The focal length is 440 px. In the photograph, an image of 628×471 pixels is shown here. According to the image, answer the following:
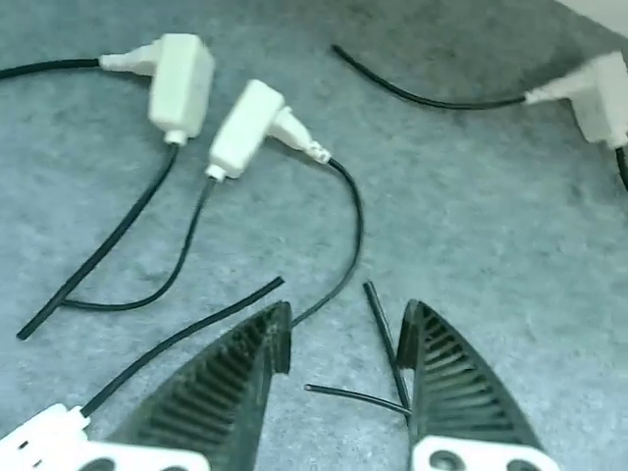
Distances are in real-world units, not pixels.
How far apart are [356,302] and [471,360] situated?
160 mm

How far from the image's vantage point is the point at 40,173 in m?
0.249

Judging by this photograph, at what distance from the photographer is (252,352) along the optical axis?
105 millimetres

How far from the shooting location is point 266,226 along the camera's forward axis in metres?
0.260

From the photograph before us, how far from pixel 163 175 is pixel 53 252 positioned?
0.249 feet

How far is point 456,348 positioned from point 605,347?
0.727ft

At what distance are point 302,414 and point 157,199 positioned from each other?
0.488 feet

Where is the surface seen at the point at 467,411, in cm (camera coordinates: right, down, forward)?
(2.8, 3.5, 8.7)

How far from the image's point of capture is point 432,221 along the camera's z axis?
0.882 ft

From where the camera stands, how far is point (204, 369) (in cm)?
9.8

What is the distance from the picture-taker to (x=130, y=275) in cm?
25.0

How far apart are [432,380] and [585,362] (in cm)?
22.6

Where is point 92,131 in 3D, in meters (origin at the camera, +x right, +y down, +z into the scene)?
(-0.134, -0.060, 0.254)

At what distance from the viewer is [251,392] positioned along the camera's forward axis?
0.094m

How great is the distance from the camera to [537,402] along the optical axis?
0.267m

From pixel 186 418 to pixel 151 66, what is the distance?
0.212 meters

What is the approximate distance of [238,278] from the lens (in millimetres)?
256

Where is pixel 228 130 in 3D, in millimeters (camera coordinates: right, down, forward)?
(-51, -55, 230)

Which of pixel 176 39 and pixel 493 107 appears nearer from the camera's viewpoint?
pixel 176 39

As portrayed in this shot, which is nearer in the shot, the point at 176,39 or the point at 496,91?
the point at 176,39
